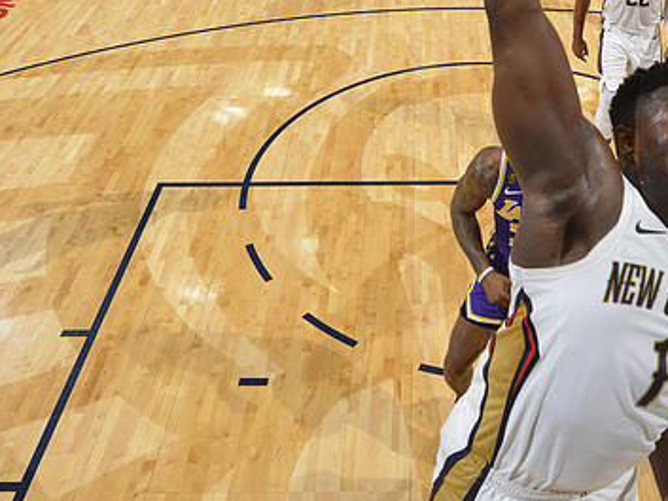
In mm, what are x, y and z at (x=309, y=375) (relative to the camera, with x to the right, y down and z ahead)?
(-103, 623, 4363)

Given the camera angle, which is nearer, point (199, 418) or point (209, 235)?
point (199, 418)

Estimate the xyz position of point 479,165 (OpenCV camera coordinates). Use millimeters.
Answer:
(619, -360, 3418)

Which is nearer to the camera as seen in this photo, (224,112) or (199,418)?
(199,418)

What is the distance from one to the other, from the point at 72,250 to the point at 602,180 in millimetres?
4219

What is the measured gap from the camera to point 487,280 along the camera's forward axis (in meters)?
3.31

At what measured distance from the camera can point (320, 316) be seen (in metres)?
4.68

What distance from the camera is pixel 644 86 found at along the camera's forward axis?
2143 millimetres

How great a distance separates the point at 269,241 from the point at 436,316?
1.22 meters

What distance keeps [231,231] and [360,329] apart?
1.22m

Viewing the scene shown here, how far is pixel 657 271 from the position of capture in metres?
1.76

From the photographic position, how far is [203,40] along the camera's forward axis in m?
7.54

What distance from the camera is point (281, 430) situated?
4123 millimetres

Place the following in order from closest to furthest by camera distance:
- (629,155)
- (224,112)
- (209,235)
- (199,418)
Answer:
(629,155) < (199,418) < (209,235) < (224,112)

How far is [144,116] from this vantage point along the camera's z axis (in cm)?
657

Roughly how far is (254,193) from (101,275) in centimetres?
110

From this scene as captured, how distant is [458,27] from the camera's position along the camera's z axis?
743 centimetres

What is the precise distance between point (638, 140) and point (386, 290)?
9.21 feet

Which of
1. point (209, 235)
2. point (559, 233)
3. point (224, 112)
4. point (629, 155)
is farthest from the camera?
point (224, 112)

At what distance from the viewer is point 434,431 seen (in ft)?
13.1

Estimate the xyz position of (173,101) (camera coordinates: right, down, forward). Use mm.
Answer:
(-1245, -1201, 6708)

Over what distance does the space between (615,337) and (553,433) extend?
0.32 m

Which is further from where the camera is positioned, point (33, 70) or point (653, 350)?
point (33, 70)
